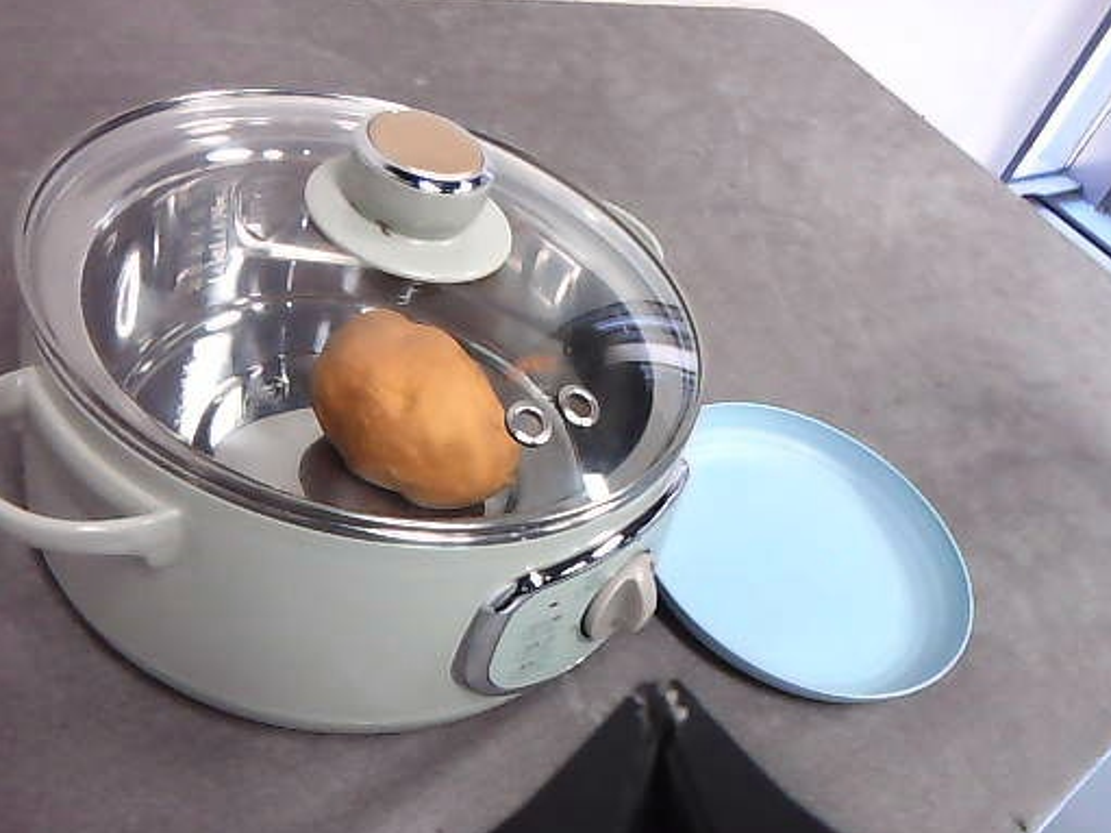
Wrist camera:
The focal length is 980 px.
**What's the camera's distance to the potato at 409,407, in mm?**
378 mm

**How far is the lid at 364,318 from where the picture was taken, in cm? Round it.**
41 cm

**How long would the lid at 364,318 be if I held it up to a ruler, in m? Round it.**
0.24 m

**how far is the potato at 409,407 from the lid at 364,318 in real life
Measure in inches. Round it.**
2 in

